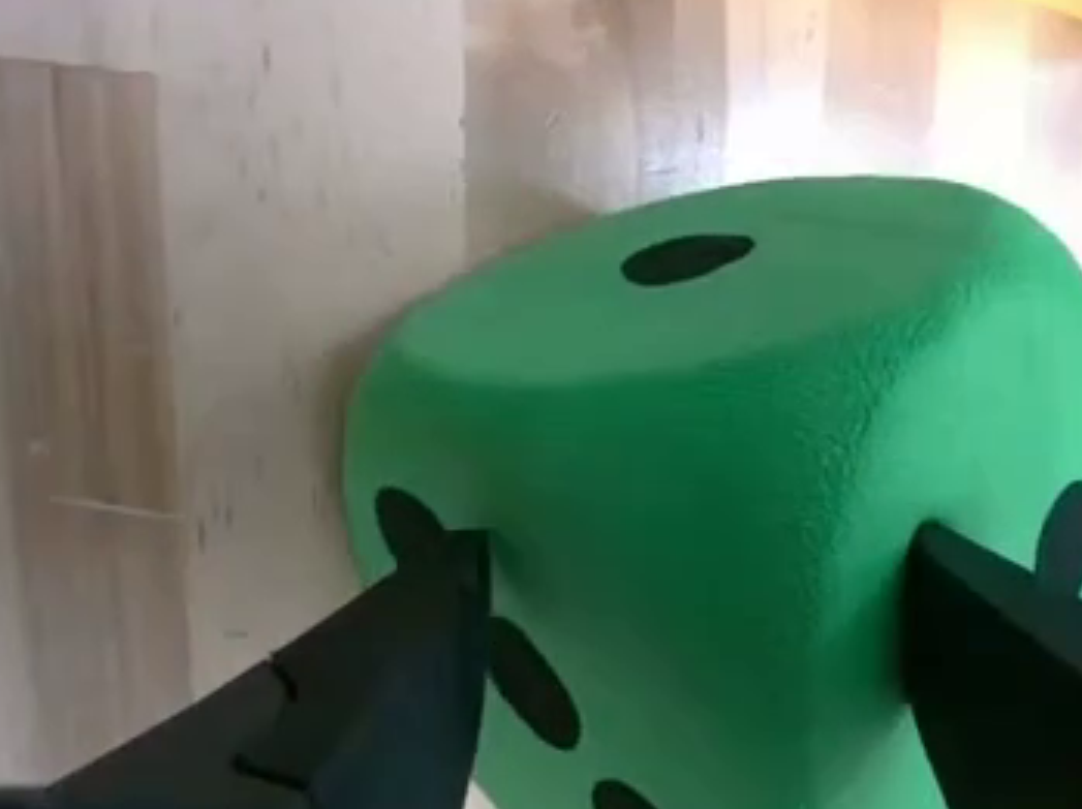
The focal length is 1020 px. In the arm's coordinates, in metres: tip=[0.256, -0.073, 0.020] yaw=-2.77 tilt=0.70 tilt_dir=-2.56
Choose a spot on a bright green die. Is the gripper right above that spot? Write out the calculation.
Bright green die: pixel (761, 531)
Where the gripper would land: (715, 587)
Error right in the picture ≈ -0.011 m (as if seen from straight overhead; perspective puts the point's pixel right of the landing spot)
Error up in the picture ≈ 0.014 m
Picture right, in the arm's axes = (cos(yaw), sin(yaw)) = (cos(-2.77), sin(-2.77)) = (-0.932, -0.363)
Picture up, in the arm's axes = (-sin(yaw), cos(yaw)) = (0.363, -0.932)
Move = error right * picture right + error up * picture up = -0.011 * (-0.932, -0.363) + 0.014 * (0.363, -0.932) = (0.015, -0.009) m
Goal = tip + move = (0.256, -0.073) + (0.015, -0.009) = (0.271, -0.082) m
Distance to move = sqrt(0.015^2 + (-0.009)^2) = 0.017 m
Lined up (within 0.02 m)? 0.017 < 0.02, so yes
